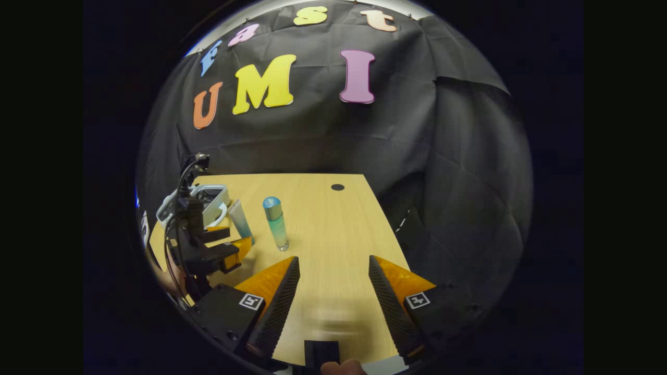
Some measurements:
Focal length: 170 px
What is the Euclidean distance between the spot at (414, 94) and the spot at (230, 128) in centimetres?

The Euclidean distance from the spot at (414, 94) to the spot at (230, 128) measures 95.1cm.

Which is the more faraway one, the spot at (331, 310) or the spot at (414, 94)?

Comparing the spot at (414, 94) and the spot at (331, 310), the more distant object is the spot at (414, 94).

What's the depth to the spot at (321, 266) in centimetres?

Relative to the camera, the spot at (321, 266) sits at a depth of 30.8cm.

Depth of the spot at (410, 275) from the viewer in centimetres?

The distance between the camera and the spot at (410, 275) comes out to 9.9cm.

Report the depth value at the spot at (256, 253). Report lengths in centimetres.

The image puts the spot at (256, 253) at a depth of 32.6cm.

